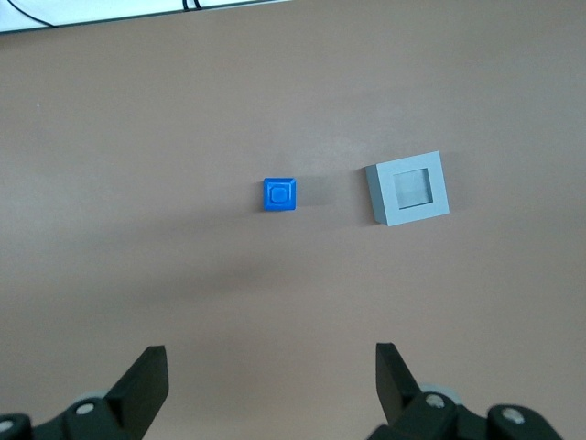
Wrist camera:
### How much should the claw move across and up or down to aim at the pale blue-gray block near column 407, row 187, in cm?
right by 16.6 cm, up by 5.5 cm

### How far in the gripper's pointing direction does the pale blue-gray block near column 407, row 187 lie beyond the fingertips, in cm?
36.0 cm

